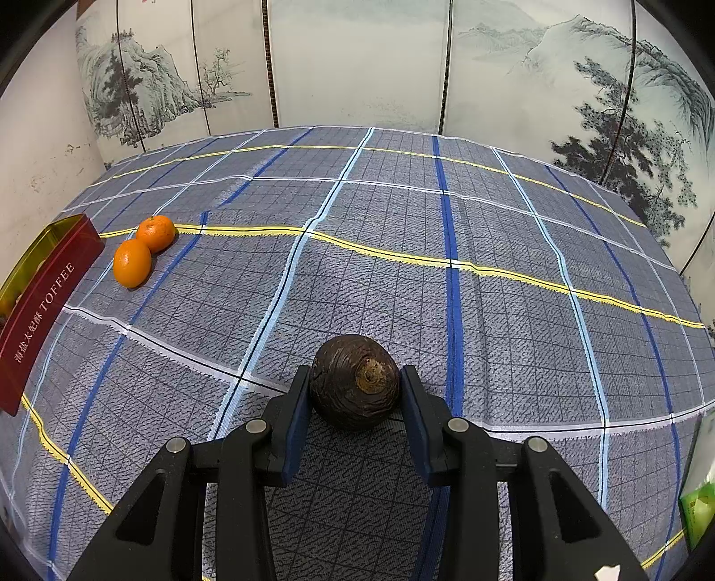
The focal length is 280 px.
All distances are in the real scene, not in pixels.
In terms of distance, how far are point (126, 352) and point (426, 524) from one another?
194 mm

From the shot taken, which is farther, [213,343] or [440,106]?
[440,106]

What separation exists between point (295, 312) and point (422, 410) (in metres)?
0.093

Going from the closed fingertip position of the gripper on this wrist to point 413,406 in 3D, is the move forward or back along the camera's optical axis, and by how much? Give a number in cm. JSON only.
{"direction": "back", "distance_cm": 4.2}

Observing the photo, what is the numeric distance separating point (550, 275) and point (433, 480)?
0.591 ft

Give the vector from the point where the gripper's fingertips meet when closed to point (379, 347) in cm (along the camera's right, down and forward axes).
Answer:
(0.9, -1.9, -2.1)

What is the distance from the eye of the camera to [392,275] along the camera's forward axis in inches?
6.62

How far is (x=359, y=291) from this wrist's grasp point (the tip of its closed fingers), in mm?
53

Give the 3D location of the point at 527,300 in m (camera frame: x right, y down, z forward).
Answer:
(0.113, -0.002, 0.154)

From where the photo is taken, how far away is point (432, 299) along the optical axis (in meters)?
0.156

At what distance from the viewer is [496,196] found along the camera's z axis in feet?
0.803

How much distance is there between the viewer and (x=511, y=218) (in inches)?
8.62

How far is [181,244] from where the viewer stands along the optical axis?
0.650 feet

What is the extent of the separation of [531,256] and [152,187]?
48.1 centimetres

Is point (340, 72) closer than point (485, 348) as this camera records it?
No

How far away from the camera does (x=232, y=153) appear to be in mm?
346

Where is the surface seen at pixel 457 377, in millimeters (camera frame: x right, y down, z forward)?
(50, 36, 123)

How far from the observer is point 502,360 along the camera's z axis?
12.8cm

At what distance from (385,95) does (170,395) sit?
2.598ft

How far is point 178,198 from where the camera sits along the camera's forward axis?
0.261 meters

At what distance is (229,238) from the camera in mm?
198

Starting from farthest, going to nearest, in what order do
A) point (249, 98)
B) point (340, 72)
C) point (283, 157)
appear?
1. point (249, 98)
2. point (340, 72)
3. point (283, 157)

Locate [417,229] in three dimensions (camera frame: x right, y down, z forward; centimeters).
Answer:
(4.8, -5.6, 20.0)

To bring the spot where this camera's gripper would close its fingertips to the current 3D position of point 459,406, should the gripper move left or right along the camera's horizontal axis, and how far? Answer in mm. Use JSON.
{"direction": "right", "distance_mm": 47}

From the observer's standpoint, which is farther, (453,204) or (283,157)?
(283,157)

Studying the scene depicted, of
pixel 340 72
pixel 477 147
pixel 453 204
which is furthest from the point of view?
pixel 340 72
